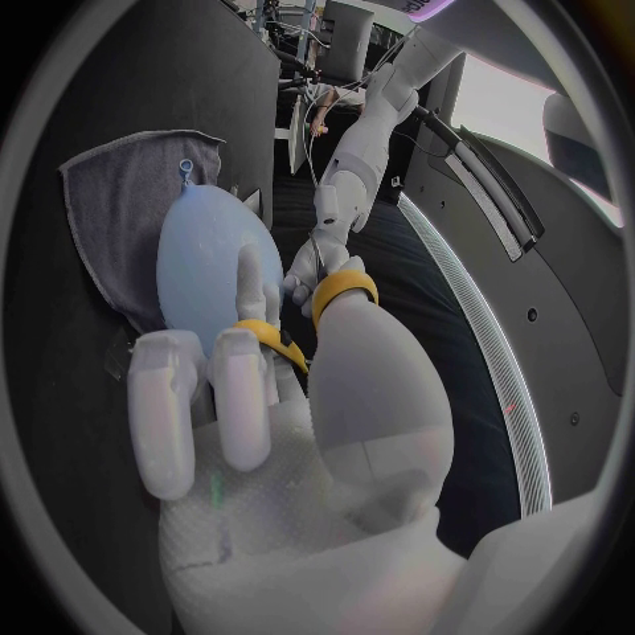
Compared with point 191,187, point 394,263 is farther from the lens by one hundred thirty-six centimetres.
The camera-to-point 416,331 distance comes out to one hundred eight centimetres.
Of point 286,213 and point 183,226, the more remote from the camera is point 286,213.
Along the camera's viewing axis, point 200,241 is fourteen centimetres out.
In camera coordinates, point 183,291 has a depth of fifteen centimetres.
